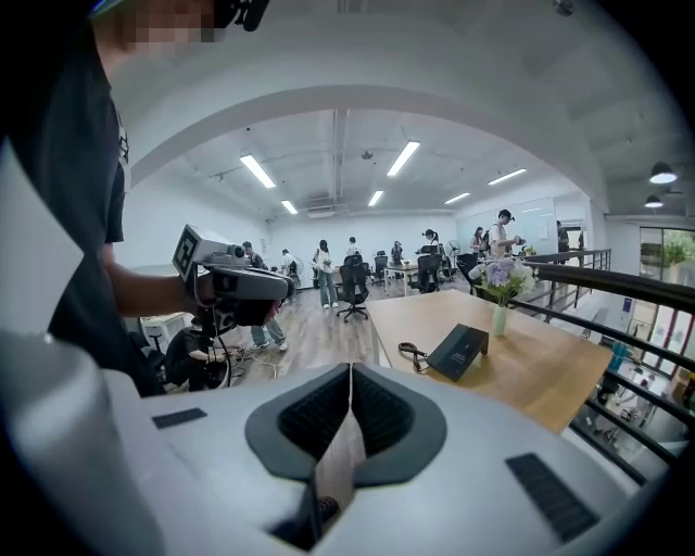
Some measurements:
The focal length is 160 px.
- please estimate depth for the telephone at (456, 351)
I need it in feet. Return JSON.
- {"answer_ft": 1.4}
- Give the depth of the spot at (300, 239) relative to the camera. I need it in feet. Return JSON.
- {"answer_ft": 17.5}
- At what distance from the camera does the spot at (432, 261) appear, in feet? Return JSON.
- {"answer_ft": 9.1}
- Can you tell me which is farther away, the spot at (268, 146) or the spot at (214, 211)? Return JSON.
- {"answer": "spot at (214, 211)"}
- Estimate the camera's range to the spot at (480, 181). I need it in feet. Return JSON.
- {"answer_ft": 13.0}
- depth of the spot at (342, 299)
I need it in feet. Return JSON.
- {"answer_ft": 9.3}
- depth from camera for the spot at (272, 204)
I need it in feet. Return JSON.
- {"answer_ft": 15.5}
